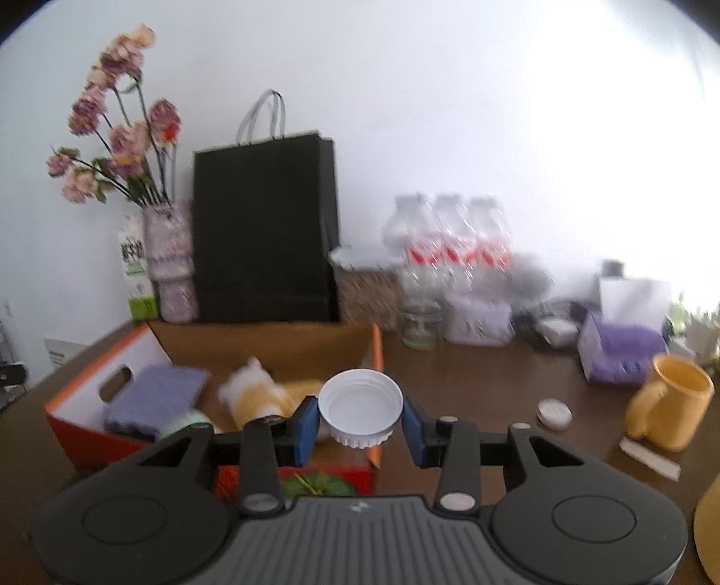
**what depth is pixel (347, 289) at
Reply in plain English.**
I'd estimate 53.6 cm.

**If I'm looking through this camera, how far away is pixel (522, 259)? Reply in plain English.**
Roughly 54.1 cm.

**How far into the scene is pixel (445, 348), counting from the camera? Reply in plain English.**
Depth: 49.8 cm.

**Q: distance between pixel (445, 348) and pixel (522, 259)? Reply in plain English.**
About 22.5 cm.

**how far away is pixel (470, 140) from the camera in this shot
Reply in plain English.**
Around 51.1 cm.

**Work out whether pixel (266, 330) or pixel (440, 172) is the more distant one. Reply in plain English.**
It's pixel (440, 172).

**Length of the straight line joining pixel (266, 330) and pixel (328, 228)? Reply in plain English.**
Straight line: 21.3 cm.

